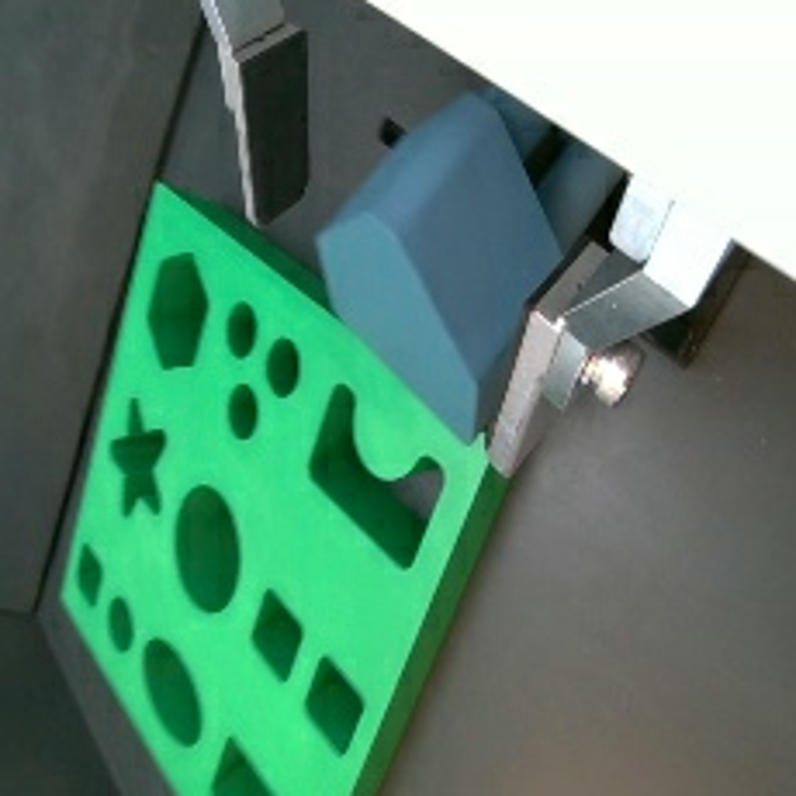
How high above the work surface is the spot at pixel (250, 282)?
~0.049 m
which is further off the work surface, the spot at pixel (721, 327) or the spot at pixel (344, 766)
the spot at pixel (344, 766)
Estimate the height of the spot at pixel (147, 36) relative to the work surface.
~0.028 m
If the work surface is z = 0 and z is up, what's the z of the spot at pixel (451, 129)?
~0.120 m
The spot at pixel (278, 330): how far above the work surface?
~0.049 m
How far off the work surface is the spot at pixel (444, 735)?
~0.000 m
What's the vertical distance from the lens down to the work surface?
~0.254 m
